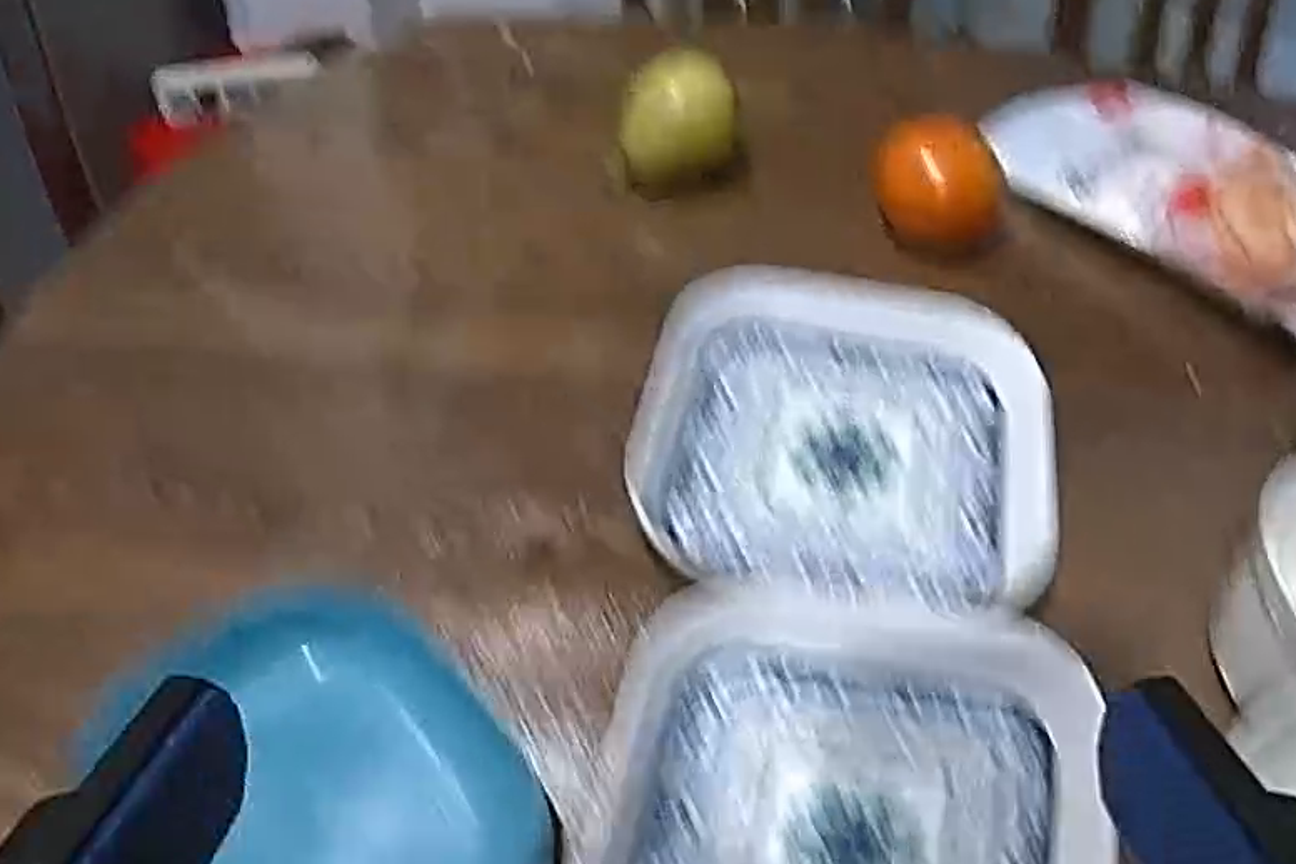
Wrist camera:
[request] If a visual-servo error is the bagged loaf's pixel position minus the pear's, does the x part of that error point left or right?
(A) right (B) left
[reply] A
[request] Moving sideways, through which edge could the bagged loaf leave the frame after the shorter trip: right or left?
(A) right (B) left
[reply] A
[request] Which side of the image centre is crowded by the blue bowl located at (349, 808), left or right?
(A) right (B) left
[reply] B
